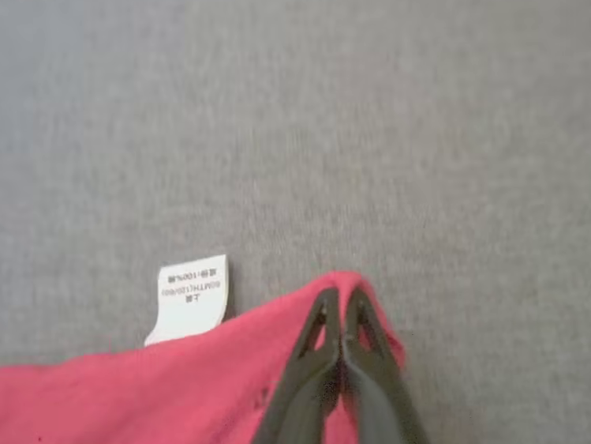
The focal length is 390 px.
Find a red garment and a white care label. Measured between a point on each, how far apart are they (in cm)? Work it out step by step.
Red garment: at (106, 435), depth ≈ 13.0 cm
White care label: at (190, 281), depth ≈ 13.7 cm
Offset across the image ≈ 5.8 cm
Depth offset = 13.7 - 13.0 = 0.7 cm
Straight-line distance = √(offset across the image² + depth offset²) = √(5.8² + 0.7²) = 5.8 cm
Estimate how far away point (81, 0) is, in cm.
18.3
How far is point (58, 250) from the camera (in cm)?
14.7
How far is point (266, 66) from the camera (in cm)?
16.0
